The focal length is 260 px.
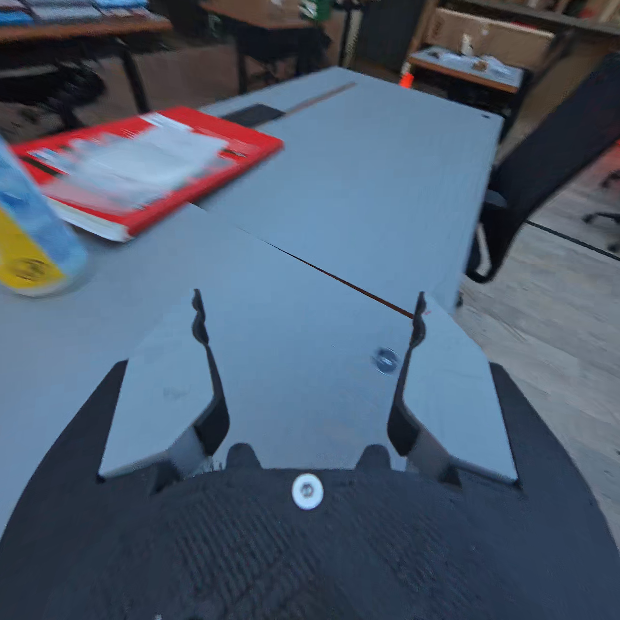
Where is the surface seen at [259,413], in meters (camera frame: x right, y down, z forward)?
(-0.045, 0.093, 0.233)

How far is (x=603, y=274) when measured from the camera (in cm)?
184.9

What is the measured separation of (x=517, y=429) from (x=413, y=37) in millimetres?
6394

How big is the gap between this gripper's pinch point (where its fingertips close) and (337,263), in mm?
243

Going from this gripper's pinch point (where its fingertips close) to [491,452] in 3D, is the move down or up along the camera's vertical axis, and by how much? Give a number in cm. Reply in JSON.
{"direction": "down", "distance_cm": 4.8}

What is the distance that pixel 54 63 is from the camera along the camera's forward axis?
3.985ft

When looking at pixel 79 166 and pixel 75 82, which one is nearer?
pixel 79 166

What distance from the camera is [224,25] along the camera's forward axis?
7.959ft

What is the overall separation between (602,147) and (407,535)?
1.04 meters

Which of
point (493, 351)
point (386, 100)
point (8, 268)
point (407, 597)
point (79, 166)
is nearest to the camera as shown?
point (407, 597)

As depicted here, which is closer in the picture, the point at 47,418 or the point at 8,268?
the point at 47,418

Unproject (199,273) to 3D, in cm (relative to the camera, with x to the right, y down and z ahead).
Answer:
(-13.6, -4.4, 32.1)

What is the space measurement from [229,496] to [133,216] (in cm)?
41.1

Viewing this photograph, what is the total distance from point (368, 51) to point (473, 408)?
655.4 cm

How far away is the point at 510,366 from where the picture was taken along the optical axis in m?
1.28

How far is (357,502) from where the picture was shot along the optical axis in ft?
0.16

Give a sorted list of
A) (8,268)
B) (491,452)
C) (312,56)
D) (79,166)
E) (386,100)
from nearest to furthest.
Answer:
(491,452) → (8,268) → (79,166) → (386,100) → (312,56)

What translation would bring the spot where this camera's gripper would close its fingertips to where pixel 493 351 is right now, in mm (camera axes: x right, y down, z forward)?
(932, 227, 1168)

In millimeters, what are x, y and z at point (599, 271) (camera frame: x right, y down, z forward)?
(2075, -275, 1867)

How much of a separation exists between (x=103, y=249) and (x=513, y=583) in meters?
0.42

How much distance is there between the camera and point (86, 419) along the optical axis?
6.7 centimetres

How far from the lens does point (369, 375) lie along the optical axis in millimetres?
267

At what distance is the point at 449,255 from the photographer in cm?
43.3

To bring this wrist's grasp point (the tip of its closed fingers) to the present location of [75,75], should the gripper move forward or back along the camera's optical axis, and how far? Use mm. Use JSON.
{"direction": "forward", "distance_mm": 1174}

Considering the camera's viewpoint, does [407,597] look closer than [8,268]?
Yes

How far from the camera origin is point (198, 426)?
6.5 cm

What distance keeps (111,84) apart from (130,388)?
4.09 metres
